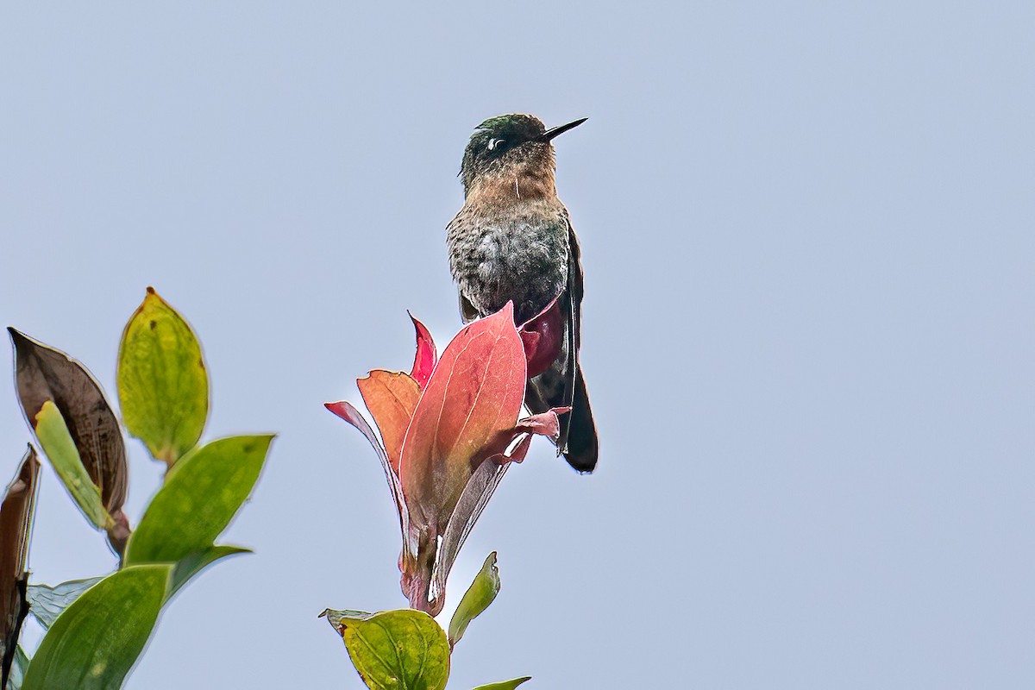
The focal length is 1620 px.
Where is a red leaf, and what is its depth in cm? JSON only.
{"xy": [461, 415], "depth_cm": 38.1}
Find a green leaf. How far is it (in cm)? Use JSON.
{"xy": [161, 380], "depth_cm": 37.2}
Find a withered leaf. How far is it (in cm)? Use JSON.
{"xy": [76, 413], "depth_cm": 36.4}
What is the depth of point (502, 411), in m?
0.381
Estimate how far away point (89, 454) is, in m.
0.364
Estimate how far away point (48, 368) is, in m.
0.360
